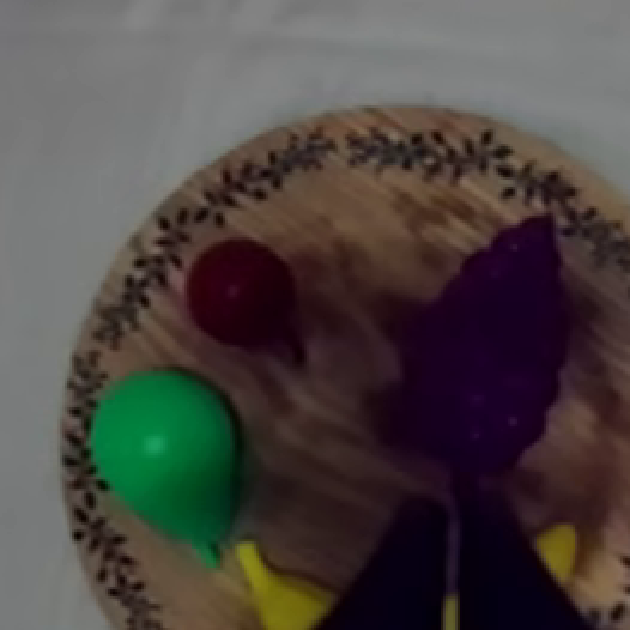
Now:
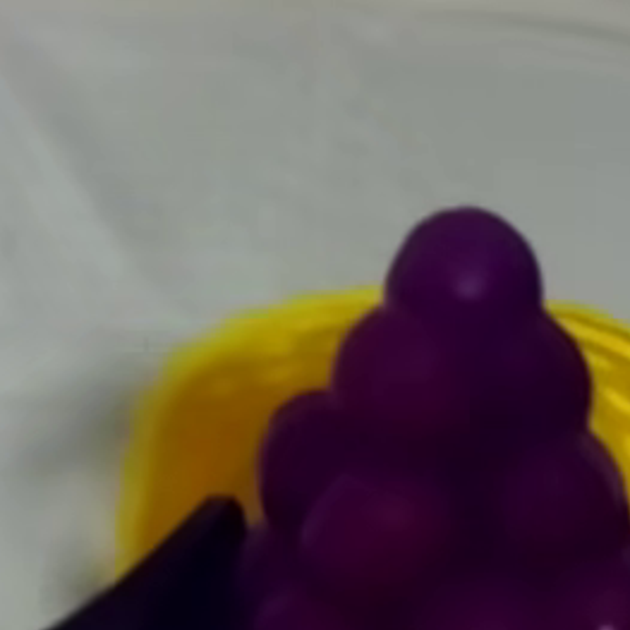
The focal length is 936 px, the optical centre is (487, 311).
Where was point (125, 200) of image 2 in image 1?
out of view
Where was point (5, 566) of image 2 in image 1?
out of view
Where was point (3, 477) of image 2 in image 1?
out of view
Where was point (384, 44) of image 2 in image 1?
out of view
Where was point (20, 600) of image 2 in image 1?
out of view
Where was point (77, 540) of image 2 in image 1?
out of view
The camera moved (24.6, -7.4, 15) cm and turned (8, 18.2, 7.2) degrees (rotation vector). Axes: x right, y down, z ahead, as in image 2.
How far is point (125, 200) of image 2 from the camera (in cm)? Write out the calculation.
In image 1: out of view, so can't triangulate
Estimated depth ≈ 35.8 cm
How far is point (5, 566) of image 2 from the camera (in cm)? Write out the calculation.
In image 1: out of view, so can't triangulate
Estimated depth ≈ 30.2 cm
